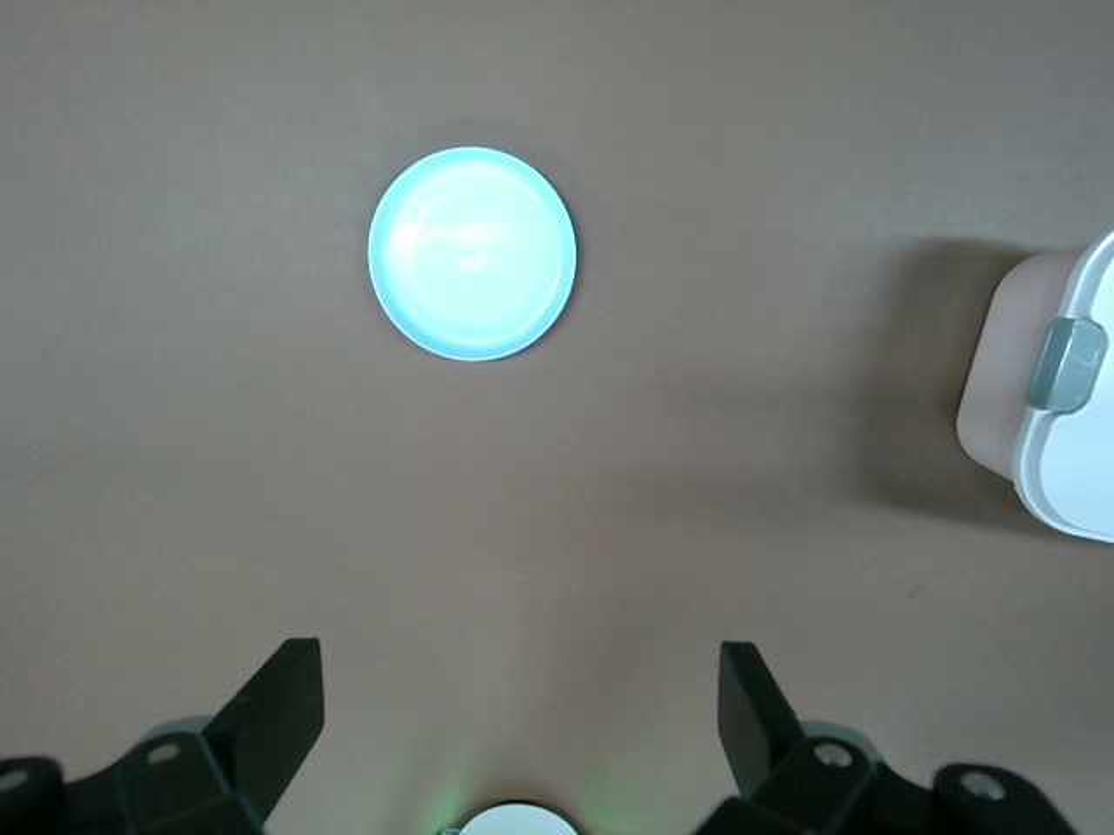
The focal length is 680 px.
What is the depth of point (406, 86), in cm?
58.7
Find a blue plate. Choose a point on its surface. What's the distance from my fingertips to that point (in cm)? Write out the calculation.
Where the fingertips would meet: at (520, 679), depth ≈ 16.4 cm
Blue plate: at (474, 253), depth ≈ 60.4 cm
Ahead = object depth − fingertip depth = 60.4 − 16.4 = 44.0 cm
Right of the fingertips ≈ -6.9 cm
Down from the fingertips ≈ -21.6 cm
Total distance = √(ahead² + right² + down²) = √(44.0² + (-6.9)² + (-21.6)²) = 49.5 cm
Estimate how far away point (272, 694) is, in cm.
12.5
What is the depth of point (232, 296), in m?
0.63
